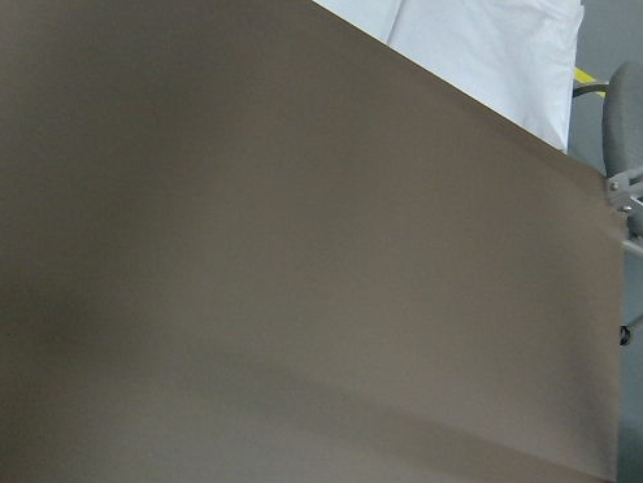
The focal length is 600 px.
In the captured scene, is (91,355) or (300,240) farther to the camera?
(300,240)

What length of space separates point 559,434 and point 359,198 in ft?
0.85

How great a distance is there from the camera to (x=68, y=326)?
362 mm

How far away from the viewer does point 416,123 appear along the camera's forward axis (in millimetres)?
560

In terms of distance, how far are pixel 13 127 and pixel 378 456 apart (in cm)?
33.7

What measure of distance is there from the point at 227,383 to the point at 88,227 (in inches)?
5.44

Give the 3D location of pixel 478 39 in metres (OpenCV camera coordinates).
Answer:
(0.207, -0.267, 0.800)

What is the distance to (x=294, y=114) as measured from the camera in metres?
0.50

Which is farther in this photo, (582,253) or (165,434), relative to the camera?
(582,253)

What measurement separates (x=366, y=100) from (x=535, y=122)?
0.34 metres

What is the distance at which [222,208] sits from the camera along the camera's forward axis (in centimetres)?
43.9

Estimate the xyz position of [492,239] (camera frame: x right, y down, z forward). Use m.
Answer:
(0.156, -0.002, 0.558)

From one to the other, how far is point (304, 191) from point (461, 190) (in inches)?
6.47

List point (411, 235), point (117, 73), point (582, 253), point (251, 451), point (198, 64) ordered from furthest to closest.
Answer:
point (582, 253) > point (411, 235) > point (198, 64) > point (117, 73) > point (251, 451)

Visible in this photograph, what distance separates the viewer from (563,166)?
0.64 meters

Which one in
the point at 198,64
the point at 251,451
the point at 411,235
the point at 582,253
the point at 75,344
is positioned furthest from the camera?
the point at 582,253

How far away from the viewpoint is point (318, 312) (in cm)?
44.9

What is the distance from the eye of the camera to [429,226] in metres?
0.53

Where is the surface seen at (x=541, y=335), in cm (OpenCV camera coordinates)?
(19.4, 8.3, 54.7)

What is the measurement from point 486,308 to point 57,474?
0.36 meters

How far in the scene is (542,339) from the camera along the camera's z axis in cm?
54.7

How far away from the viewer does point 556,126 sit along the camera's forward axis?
79.9cm
